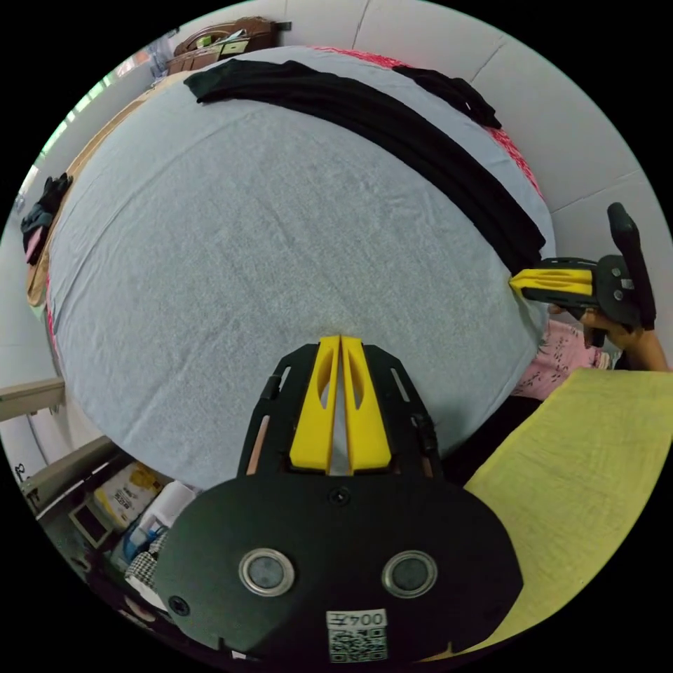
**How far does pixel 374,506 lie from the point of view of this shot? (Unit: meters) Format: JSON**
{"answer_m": 0.043}

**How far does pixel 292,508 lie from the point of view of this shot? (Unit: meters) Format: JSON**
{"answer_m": 0.042}

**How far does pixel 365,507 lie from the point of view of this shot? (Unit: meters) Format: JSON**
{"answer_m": 0.043}

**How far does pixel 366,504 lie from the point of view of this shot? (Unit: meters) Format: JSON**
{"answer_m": 0.044}

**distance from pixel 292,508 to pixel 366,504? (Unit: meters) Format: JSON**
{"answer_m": 0.021}

